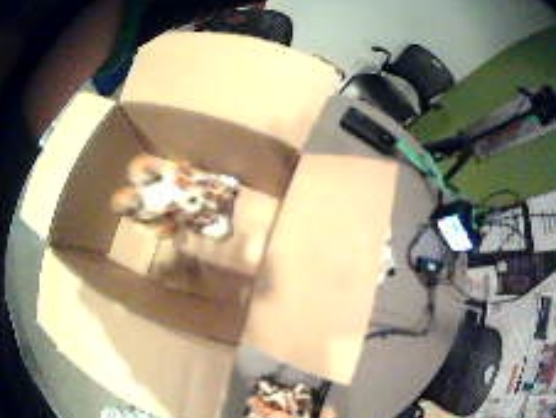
Along the camera's viewing axis, the spot at pixel (308, 293) is 143 mm out.
Weighing the spot at pixel (291, 74) against the spot at pixel (242, 188) for camera distance, the nearer is the spot at pixel (291, 74).
The distance from the camera to the spot at pixel (244, 274) is 326 mm.
